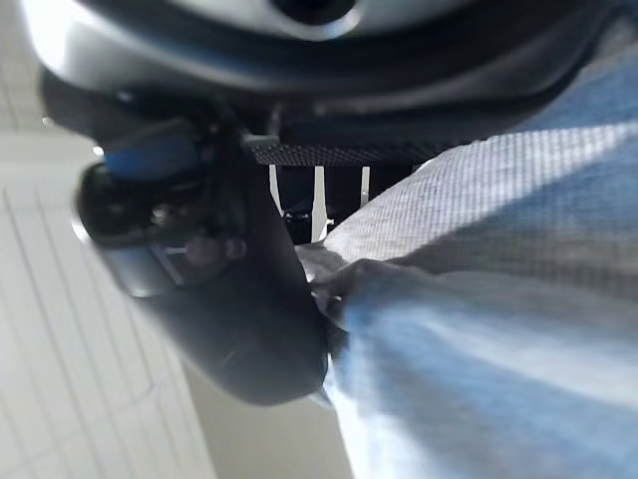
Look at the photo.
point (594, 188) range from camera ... 0.063 m
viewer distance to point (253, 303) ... 0.068 m
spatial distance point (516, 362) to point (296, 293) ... 0.047 m
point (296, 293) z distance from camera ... 0.075 m
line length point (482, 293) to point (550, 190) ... 0.030 m
